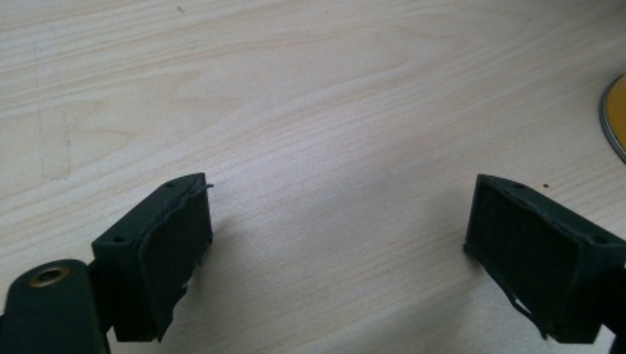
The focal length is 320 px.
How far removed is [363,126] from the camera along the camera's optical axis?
124 millimetres

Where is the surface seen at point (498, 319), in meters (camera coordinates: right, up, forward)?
(0.053, -0.041, 0.091)

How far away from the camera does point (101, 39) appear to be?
14.8 centimetres

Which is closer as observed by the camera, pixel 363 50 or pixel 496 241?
pixel 496 241

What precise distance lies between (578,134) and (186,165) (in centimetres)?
14.8

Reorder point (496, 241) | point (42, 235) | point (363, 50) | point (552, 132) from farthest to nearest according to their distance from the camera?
point (363, 50) → point (552, 132) → point (42, 235) → point (496, 241)

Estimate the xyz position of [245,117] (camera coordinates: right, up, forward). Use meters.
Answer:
(-0.026, 0.024, 0.126)

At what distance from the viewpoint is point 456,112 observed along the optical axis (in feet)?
0.418

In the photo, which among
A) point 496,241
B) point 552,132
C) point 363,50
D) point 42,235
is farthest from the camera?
point 363,50

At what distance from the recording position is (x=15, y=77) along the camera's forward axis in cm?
13.6

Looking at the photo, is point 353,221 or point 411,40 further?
point 411,40

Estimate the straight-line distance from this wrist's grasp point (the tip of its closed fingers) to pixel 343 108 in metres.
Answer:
0.038

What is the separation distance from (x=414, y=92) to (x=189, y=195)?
98 millimetres

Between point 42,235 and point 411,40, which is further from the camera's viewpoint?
point 411,40

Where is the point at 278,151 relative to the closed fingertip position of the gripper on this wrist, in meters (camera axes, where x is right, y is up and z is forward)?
(-0.022, 0.017, 0.005)

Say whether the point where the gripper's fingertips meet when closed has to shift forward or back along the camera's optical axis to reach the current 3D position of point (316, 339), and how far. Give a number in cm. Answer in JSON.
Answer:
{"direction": "back", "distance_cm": 2.5}

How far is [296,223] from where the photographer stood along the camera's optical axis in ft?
0.344

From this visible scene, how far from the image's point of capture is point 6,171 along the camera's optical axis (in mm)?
113

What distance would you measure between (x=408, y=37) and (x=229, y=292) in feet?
0.434

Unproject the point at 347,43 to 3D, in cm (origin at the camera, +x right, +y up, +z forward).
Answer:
(1.6, 6.1, 14.6)

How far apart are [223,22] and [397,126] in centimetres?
9.8

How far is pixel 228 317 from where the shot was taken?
9.1 centimetres

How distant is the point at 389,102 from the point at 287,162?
49 millimetres

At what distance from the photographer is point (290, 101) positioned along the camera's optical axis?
130 mm

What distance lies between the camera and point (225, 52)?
14.3 cm

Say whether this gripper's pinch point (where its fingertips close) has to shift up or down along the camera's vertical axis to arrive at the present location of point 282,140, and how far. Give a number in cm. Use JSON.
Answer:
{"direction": "up", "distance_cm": 2.1}
